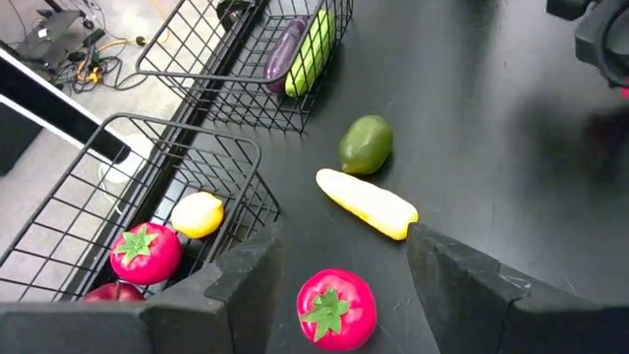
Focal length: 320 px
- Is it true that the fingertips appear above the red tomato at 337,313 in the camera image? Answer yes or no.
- yes
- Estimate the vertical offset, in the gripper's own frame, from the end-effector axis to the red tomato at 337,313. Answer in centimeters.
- down by 13 cm
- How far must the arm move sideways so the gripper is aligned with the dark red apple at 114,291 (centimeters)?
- left by 23 cm
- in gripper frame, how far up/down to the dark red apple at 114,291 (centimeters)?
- down by 17 cm
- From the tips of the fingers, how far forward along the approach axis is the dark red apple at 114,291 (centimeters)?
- about 18 cm
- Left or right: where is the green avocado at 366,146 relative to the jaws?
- right
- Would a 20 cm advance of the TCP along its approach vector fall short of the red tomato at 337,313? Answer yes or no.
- no
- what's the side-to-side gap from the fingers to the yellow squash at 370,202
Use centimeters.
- right by 4 cm
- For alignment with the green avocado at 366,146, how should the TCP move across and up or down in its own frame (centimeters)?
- right by 4 cm, down by 3 cm
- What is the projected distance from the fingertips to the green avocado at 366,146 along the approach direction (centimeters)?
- about 24 cm
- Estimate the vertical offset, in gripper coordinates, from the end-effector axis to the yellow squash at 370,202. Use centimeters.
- down by 7 cm
